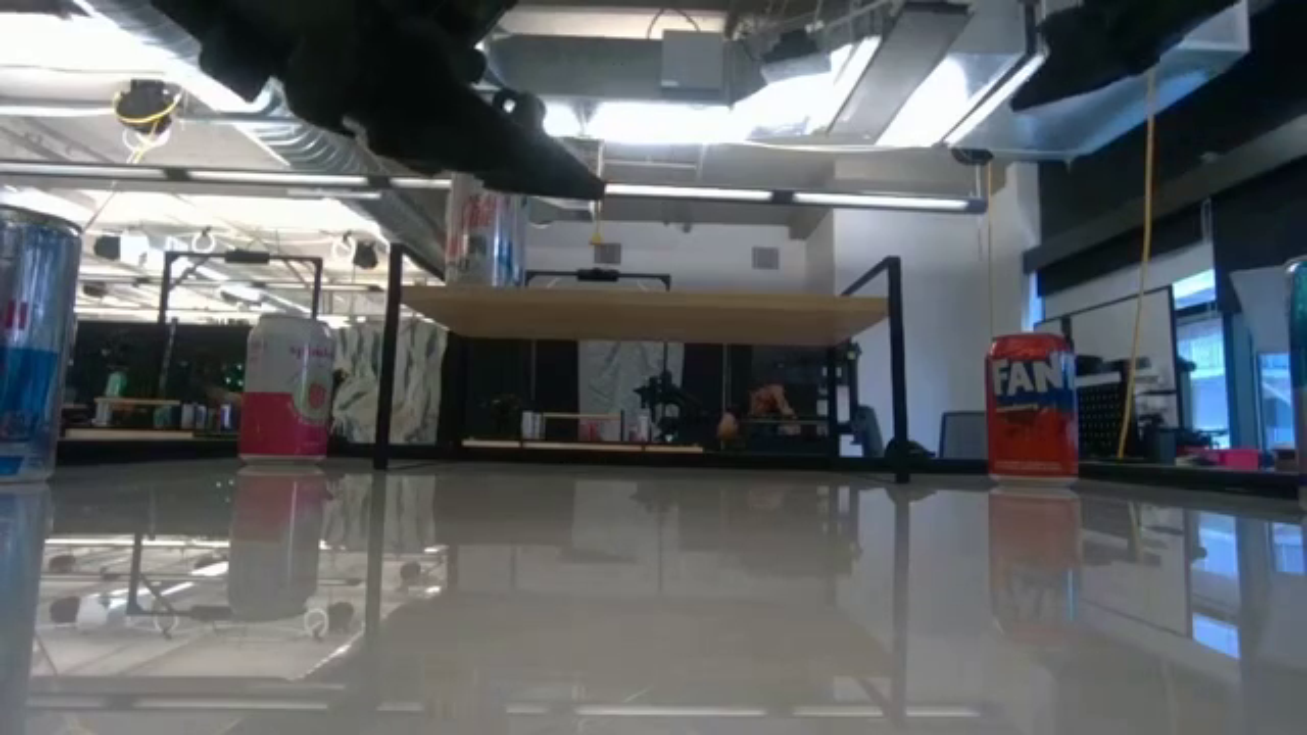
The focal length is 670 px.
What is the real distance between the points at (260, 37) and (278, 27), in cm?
1.4
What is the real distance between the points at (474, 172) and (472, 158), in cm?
11.2
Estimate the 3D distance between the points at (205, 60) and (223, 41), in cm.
1.4
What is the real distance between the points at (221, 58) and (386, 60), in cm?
13.9
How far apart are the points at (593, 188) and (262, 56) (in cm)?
18.4
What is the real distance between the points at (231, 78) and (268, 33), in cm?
4.4
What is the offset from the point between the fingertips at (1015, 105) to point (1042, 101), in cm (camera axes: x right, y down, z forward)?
0.6, 0.8, -2.8
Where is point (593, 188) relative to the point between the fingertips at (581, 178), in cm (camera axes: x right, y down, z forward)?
0.3, -0.3, 3.0
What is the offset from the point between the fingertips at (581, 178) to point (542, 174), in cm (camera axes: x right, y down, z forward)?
-1.4, 0.7, -3.2
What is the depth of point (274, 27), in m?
0.335
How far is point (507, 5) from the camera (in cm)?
35.5
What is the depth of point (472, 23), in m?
0.350
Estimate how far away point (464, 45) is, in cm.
35.9
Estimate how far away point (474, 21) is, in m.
0.350
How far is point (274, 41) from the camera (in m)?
0.337
